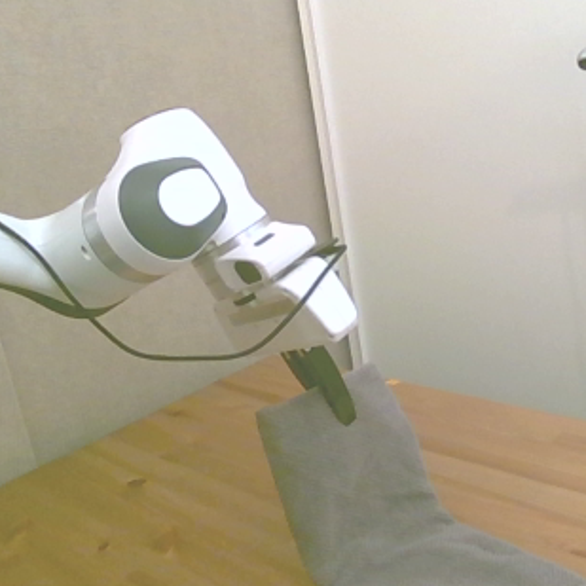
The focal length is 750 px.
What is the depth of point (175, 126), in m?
0.672
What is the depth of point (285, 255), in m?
0.663
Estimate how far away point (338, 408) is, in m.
0.760
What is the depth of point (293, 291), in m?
0.660
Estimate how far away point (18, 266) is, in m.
0.622
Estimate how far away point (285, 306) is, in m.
0.704
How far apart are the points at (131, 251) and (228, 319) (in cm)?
20.8
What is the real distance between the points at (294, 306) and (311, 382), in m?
0.112
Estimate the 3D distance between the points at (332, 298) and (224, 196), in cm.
13.1
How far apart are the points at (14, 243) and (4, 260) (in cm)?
1.9
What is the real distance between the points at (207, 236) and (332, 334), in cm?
13.9
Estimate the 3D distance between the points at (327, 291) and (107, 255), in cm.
18.6
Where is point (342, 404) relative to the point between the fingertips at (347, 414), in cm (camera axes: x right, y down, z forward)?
-0.5, -1.2, -1.3
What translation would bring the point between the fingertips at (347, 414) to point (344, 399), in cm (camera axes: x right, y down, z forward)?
-0.3, -1.8, -1.2
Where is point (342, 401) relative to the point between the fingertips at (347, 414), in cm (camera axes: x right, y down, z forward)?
-0.5, -1.6, -1.3
